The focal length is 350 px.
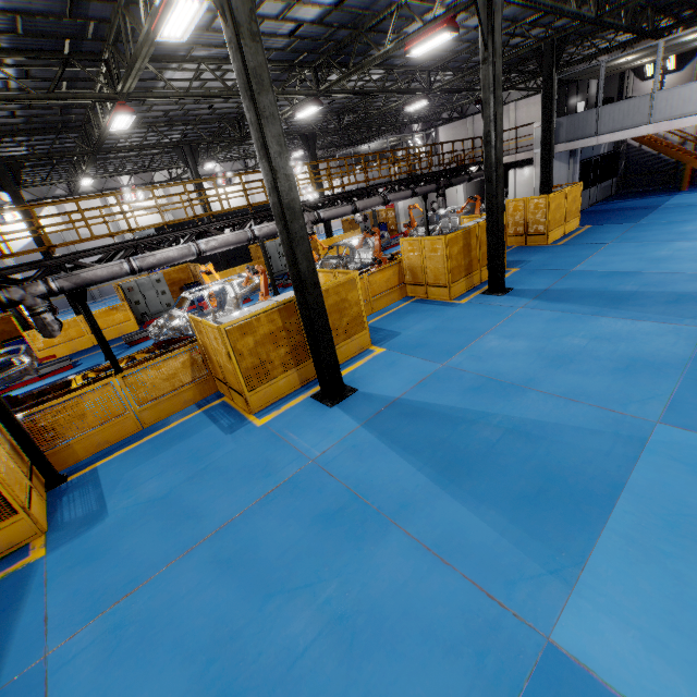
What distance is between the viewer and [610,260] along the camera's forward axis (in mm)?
12844

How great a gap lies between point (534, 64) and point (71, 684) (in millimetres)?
33270

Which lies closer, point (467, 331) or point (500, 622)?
point (500, 622)

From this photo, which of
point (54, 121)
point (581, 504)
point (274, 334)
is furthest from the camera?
point (54, 121)

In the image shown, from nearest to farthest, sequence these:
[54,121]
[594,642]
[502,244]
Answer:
[594,642] < [502,244] < [54,121]

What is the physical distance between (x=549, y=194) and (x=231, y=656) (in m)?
19.0

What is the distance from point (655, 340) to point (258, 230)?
38.7 feet

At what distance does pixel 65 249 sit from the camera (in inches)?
1091

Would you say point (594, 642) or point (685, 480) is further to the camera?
point (685, 480)

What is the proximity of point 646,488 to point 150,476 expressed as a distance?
320 inches

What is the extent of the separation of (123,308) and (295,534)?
16606 mm

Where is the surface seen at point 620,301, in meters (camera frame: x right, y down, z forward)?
(7.54, -1.31, 9.67)

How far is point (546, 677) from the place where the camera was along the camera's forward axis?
312cm

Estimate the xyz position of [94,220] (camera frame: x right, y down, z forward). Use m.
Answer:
(-20.80, -10.46, 28.50)

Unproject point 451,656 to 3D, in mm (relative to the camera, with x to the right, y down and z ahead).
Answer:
(1002, 2997, 3395)

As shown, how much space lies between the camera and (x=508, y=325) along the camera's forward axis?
9719 millimetres

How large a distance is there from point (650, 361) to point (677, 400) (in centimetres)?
137

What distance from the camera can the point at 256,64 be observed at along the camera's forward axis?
18.1 ft

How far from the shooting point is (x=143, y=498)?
6.30m

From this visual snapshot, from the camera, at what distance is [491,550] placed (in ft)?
13.9

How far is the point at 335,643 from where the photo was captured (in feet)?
12.1

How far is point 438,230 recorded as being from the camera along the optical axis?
852 inches

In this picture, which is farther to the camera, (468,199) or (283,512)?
(468,199)
